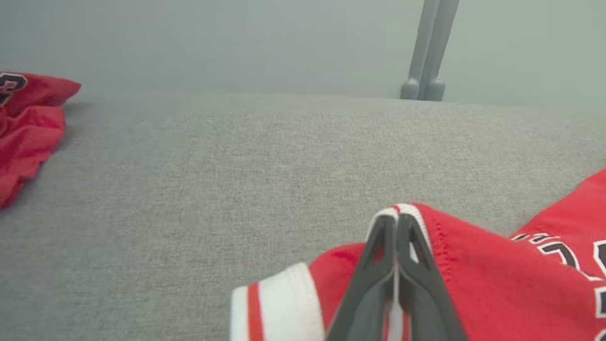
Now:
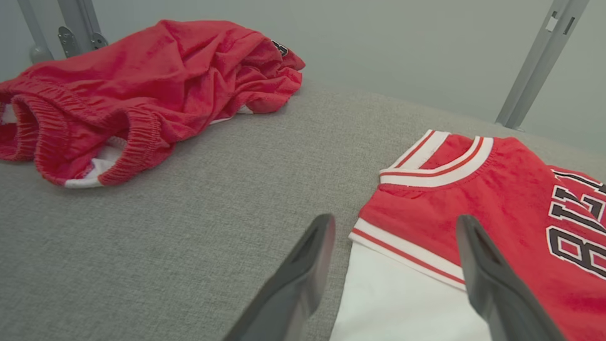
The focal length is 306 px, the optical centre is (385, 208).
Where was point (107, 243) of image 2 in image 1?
out of view
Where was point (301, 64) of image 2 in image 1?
[69, 90]
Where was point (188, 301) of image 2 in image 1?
out of view
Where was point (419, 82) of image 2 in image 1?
[303, 47]
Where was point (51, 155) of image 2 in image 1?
out of view
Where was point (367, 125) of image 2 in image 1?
[182, 176]
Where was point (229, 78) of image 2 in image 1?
out of view
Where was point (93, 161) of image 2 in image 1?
out of view
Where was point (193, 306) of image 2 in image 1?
out of view
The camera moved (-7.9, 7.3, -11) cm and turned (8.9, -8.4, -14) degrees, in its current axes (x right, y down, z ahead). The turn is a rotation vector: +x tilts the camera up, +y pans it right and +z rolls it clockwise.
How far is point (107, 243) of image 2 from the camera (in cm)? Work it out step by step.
Match in image 1: out of view, so can't triangulate
Depth: about 17.4 cm
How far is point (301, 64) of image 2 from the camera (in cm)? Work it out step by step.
Match in image 1: (69, 90)
Lens distortion: too large to triangulate
Depth: about 38.2 cm
